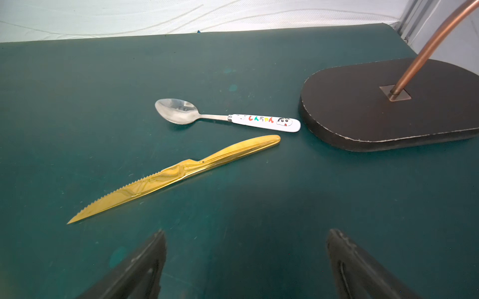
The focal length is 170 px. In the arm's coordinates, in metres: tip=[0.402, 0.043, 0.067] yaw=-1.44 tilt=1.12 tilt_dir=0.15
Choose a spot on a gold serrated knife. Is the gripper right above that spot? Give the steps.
Gold serrated knife: at (188, 167)
Spot straight below the gripper: (243, 258)
Gap right in the image ≈ -0.062 m
Gap up in the image ≈ 0.082 m
Image right, in the arm's axes = (cos(yaw), sin(yaw)) = (cos(-1.44), sin(-1.44)) = (0.130, -0.991)
Image up, in the arm's axes = (-sin(yaw), cos(yaw)) = (0.991, 0.130)
Move = gap right · image right + gap up · image up = -0.062 · (0.130, -0.991) + 0.082 · (0.991, 0.130) = (0.073, 0.072) m
Goal = tip + move = (0.402, 0.043) + (0.073, 0.072) = (0.475, 0.115) m
Distance to move = √(0.073² + 0.072²) = 0.103 m
Lined up (within 0.02 m)? 0.103 ≥ 0.02, so no
